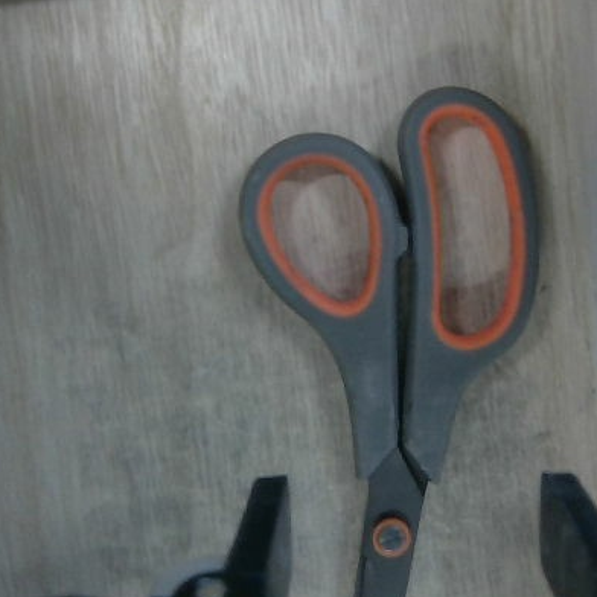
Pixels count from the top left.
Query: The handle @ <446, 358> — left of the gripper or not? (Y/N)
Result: N.
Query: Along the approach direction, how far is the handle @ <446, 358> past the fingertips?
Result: 1.1 inches.
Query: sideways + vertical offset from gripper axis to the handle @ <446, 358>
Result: 0.4 inches to the right; 1.1 inches up.
